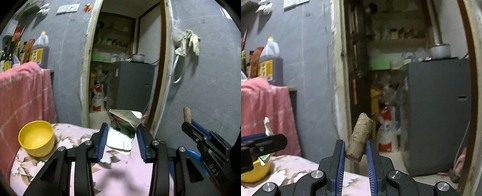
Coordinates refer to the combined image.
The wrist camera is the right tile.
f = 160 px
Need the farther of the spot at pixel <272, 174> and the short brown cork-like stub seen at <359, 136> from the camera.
the spot at pixel <272, 174>
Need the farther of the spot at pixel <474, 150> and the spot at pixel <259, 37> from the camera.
the spot at pixel <259, 37>
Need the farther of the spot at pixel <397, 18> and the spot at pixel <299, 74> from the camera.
the spot at pixel <397, 18>
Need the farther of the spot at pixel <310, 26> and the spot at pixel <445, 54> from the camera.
the spot at pixel <445, 54>
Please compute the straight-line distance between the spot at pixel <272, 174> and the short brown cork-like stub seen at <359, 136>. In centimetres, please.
35 cm
